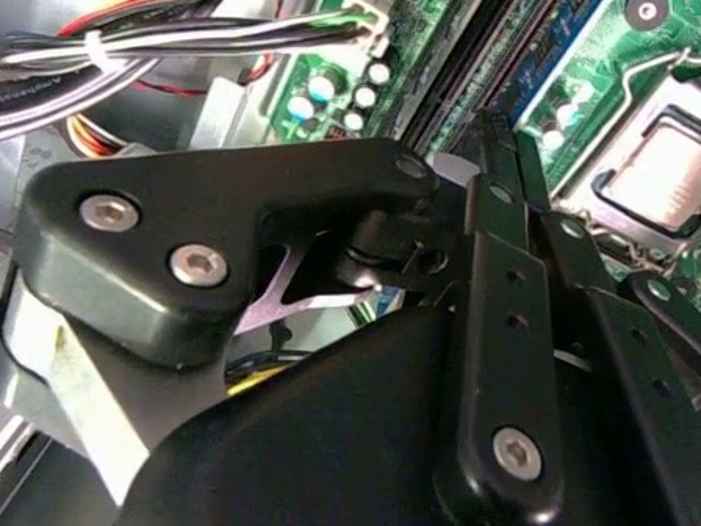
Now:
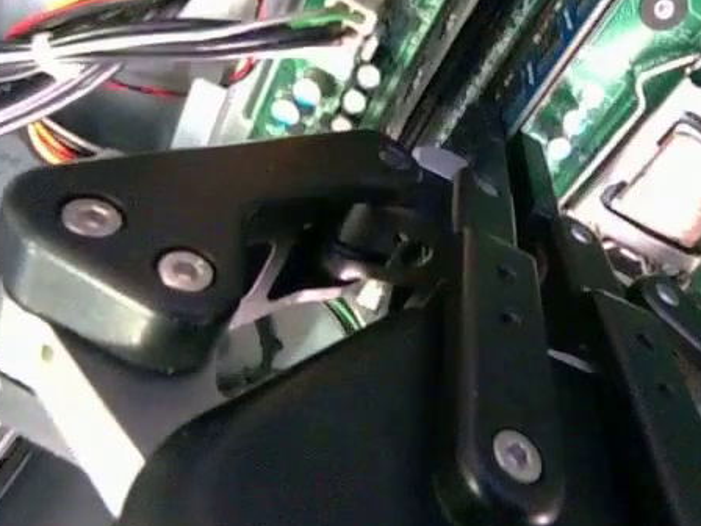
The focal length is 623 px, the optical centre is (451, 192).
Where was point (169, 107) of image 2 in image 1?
[190, 105]
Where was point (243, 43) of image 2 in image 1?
[270, 40]
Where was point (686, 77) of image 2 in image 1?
[668, 73]
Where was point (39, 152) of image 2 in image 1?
[74, 144]
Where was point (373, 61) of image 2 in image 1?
[383, 59]
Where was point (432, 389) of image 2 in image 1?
on the gripper
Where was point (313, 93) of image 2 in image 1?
[327, 90]
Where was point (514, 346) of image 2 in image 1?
on the gripper
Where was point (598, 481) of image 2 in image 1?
on the gripper
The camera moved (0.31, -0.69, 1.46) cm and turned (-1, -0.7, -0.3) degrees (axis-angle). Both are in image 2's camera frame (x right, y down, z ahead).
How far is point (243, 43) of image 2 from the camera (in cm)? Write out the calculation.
Same point in image 1: (270, 40)
Lens distortion: small
Corrected for the turn = (270, 40) rotated by (1, 0.7, 0.3) degrees = (278, 28)
Shift in x = 278 - 243 = 35 px
Pixels from centre = 278 - 451 = -173 px
Depth = (focal length * move right - pixels from centre * move ahead) / shift = (623 * 0.31 - (-173) * 1.46) / 35 = (193.13 - (-252.58)) / 35 = 445.71 / 35 = 12.7 cm
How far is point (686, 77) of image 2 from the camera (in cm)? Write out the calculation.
Same point in image 1: (668, 73)
Lens distortion: small
Corrected for the turn = (668, 73) rotated by (1, 0.7, 0.3) degrees = (678, 62)
Shift in y = 62 - 77 = -15 px
Pixels from centre = 62 - 192 = -130 px
Depth = (focal length * move down - pixels from centre * move ahead) / shift = (623 * (-0.69) - (-130) * 1.46) / (-15) = (-429.87 - (-189.8)) / (-15) = -240.07 / (-15) = 16.0 cm
